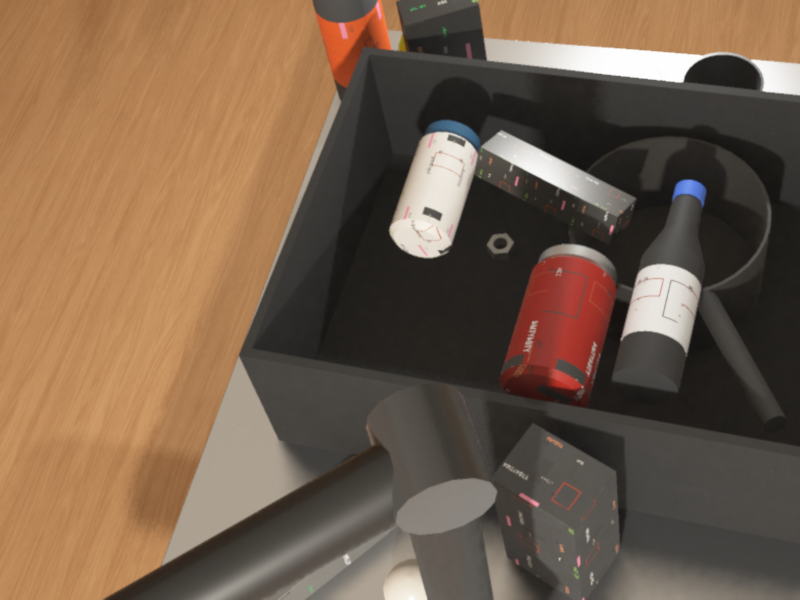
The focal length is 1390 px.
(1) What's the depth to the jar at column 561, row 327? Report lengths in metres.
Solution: 1.26 m.
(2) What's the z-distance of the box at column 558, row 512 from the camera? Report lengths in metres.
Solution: 1.17 m.
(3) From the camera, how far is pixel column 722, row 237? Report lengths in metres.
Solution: 1.50 m.
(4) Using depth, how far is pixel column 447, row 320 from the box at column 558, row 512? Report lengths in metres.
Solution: 0.37 m.
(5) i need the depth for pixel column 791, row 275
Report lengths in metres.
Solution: 1.46 m.
